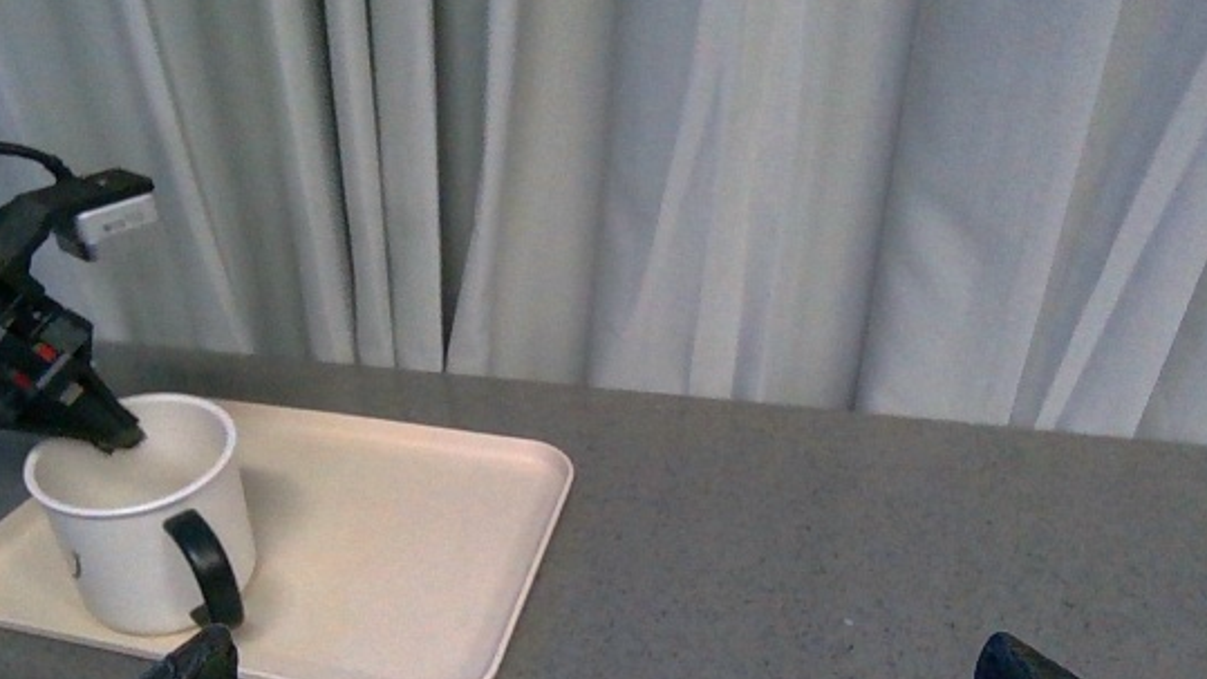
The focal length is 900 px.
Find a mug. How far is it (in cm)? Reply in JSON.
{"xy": [131, 514], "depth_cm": 39.0}
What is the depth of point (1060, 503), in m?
0.526
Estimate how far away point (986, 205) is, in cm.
50.5
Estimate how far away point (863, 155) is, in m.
0.545
